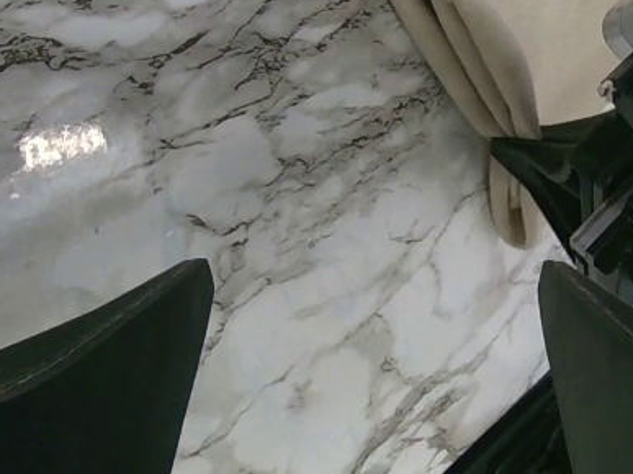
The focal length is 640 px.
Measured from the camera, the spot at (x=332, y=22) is 23.1 centimeters away.
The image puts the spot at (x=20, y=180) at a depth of 17.9 centimeters.
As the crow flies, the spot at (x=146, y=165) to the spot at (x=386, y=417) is 21.1 centimeters.
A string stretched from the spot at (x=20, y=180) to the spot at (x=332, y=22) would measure 11.7 centimeters.
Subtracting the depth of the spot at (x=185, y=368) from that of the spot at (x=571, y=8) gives 19.9 centimeters.
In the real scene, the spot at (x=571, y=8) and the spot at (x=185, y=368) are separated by 30.4 centimeters, point to point.
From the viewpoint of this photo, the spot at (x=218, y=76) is 20.7 centimeters away.
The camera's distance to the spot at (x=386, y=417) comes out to 35.1 centimeters.
